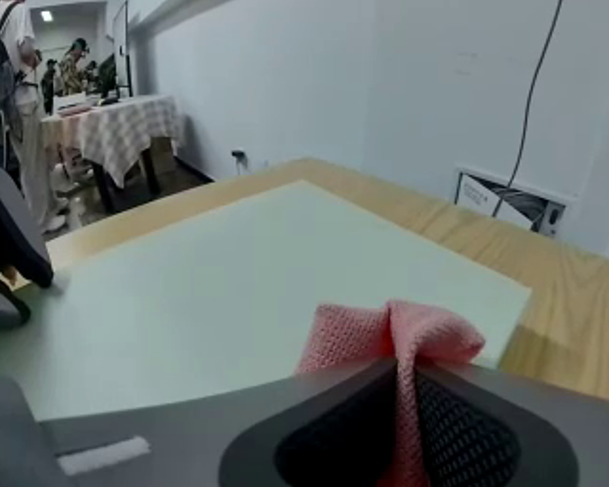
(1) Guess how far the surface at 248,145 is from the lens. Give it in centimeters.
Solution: 171.3 cm
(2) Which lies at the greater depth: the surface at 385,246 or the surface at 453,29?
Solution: the surface at 453,29
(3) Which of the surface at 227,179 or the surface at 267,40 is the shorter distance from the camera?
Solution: the surface at 227,179
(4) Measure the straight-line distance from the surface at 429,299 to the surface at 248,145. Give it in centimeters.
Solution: 172.6 cm
